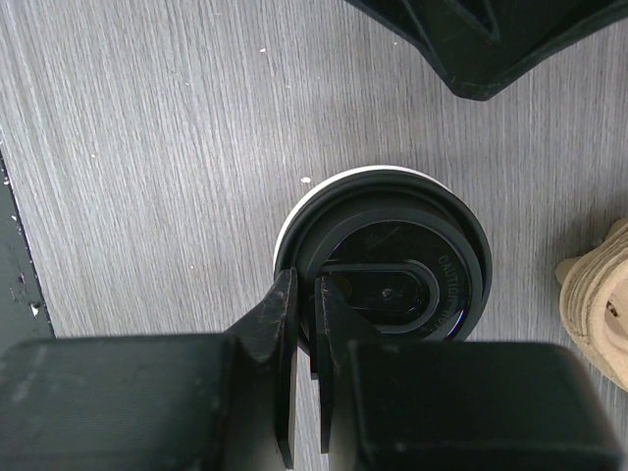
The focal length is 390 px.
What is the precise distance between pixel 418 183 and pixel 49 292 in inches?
10.24

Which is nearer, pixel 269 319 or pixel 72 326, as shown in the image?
pixel 269 319

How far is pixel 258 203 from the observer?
0.817ft

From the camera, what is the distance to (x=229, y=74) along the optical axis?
9.04 inches

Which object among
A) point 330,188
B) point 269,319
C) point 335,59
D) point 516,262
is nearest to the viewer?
point 269,319

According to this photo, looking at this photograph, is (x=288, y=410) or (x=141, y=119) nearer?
(x=288, y=410)

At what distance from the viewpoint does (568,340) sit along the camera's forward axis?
0.898 feet

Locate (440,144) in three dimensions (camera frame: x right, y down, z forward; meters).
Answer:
(0.078, -0.056, 0.240)

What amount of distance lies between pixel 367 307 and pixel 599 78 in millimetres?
211

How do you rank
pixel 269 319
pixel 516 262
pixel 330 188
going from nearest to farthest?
pixel 269 319, pixel 330 188, pixel 516 262

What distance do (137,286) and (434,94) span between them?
231mm

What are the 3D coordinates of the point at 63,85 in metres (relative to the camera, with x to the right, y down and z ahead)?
(-0.153, -0.091, 0.231)

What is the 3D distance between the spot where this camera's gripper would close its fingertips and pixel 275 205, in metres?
0.11

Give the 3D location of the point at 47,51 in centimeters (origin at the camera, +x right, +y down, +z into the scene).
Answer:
(-15.9, -10.9, 22.6)

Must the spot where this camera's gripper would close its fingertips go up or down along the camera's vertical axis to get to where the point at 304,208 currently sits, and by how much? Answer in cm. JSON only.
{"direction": "up", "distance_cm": 2.8}

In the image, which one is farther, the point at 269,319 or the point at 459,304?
the point at 459,304

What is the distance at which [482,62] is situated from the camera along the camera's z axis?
3.76 inches

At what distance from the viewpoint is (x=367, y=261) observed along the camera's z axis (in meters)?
0.14

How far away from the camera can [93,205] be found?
0.817ft

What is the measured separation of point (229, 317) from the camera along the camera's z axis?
0.882 feet

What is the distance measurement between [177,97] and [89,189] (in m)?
0.08

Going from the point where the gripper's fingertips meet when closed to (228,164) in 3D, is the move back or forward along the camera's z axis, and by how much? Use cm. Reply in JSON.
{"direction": "forward", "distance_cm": 9.3}

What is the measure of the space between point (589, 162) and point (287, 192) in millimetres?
194

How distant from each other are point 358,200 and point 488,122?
0.14m

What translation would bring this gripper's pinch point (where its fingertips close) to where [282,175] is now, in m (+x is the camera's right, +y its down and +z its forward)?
(-0.018, -0.056, 0.095)

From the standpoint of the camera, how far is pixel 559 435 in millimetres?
29

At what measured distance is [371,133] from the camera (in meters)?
0.24
